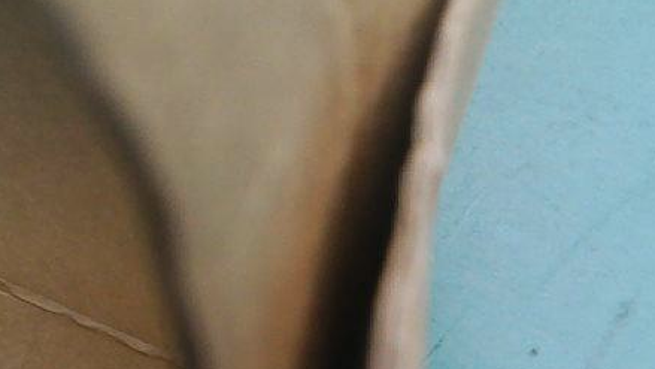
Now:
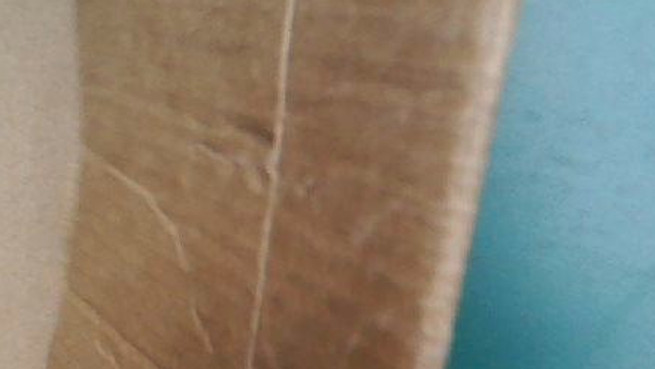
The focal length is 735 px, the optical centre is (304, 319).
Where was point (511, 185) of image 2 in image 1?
[570, 114]
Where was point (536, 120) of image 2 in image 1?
[591, 80]
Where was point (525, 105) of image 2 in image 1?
[586, 71]
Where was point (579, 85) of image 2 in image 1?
[618, 66]
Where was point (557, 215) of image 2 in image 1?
[595, 136]
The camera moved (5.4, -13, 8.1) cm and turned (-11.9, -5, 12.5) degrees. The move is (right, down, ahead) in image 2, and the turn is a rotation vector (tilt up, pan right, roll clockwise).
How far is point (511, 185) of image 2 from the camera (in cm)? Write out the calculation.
Match in image 1: (570, 114)
Lens distortion: small
With the camera's turn undone = (570, 114) rotated by (11.9, 5, -12.5) degrees = (598, -143)
Parallax in y = -143 − 185 = -328 px
Pixels from centre = -143 − 319 = -462 px
Depth = (focal length × move down − pixels from centre × move ahead) / parallax = (735 × (-13) − (-462) × 8.1) / (-328) = (-9555 − (-3742.2)) / (-328) = -5812.8 / (-328) = 17.7 cm
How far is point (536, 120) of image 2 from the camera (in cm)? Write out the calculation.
Match in image 1: (591, 80)
Lens distortion: small
With the camera's turn undone = (591, 80) rotated by (11.9, 5, -12.5) degrees = (617, -192)
Parallax in y = -192 − 120 = -312 px
Pixels from centre = -192 − 319 = -511 px
Depth = (focal length × move down − pixels from centre × move ahead) / parallax = (735 × (-13) − (-511) × 8.1) / (-312) = (-9555 − (-4139.1)) / (-312) = -5415.9 / (-312) = 17.4 cm
